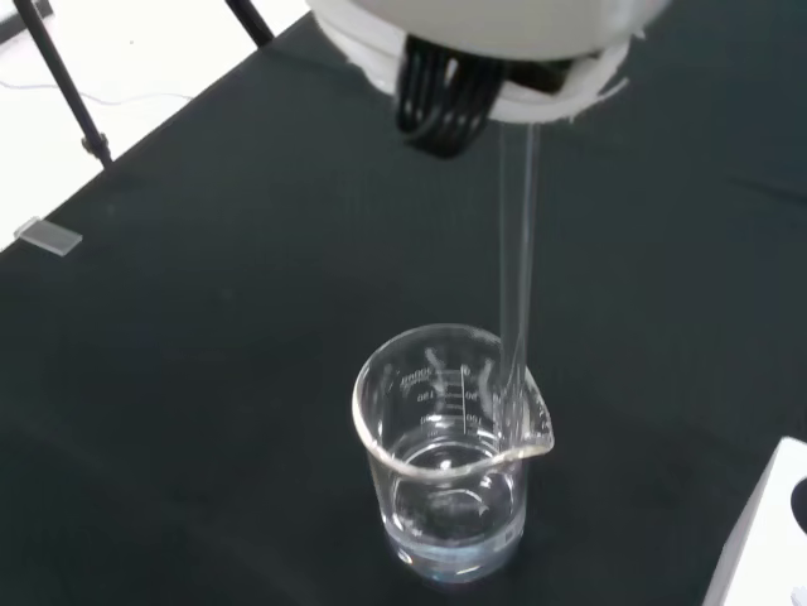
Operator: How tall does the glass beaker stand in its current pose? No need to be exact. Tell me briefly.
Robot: I'd say 96 mm.
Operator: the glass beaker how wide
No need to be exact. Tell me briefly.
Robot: Around 71 mm across.
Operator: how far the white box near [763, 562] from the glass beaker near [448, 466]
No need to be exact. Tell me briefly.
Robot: 142 mm or so.
